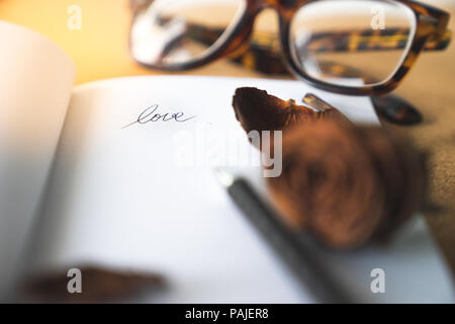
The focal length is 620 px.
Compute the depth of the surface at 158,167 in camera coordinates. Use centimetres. Somewhere near 21.0 centimeters.
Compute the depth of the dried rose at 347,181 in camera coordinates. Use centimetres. Somewhere near 16.4 centimeters.
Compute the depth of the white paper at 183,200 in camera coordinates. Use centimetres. Somewhere near 20.0 centimeters.
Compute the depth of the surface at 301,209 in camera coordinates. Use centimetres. Somewhere near 17.2 centimeters.
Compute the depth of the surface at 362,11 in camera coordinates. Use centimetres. Somewhere near 29.3 centimeters.
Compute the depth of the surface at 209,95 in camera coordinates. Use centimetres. Somewhere near 23.5 centimeters.
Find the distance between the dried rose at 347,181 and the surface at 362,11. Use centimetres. approx 15.3 centimeters
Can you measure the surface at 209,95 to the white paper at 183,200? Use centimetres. Best guess: 5.1 centimeters.
